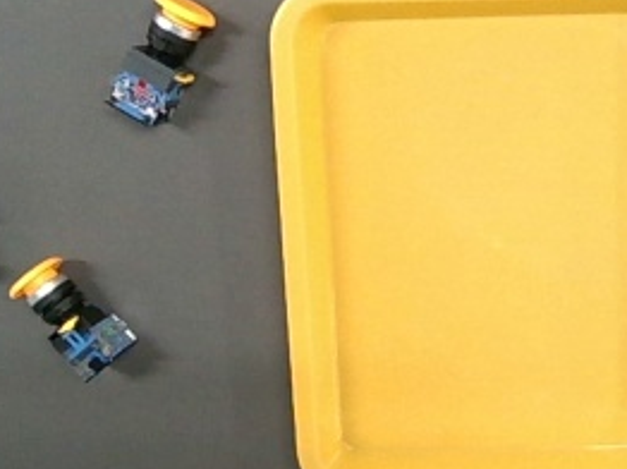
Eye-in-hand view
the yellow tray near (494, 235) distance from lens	591 millimetres
